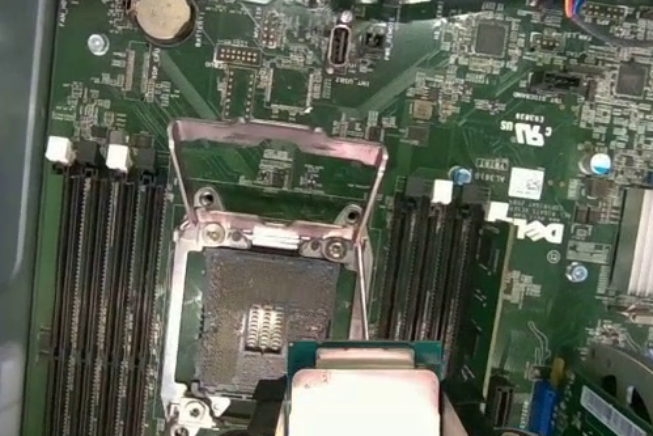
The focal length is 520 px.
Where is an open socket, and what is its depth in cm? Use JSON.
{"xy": [264, 317], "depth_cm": 20.2}
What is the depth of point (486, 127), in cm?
20.3
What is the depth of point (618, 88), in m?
0.20
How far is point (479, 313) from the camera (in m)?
0.19
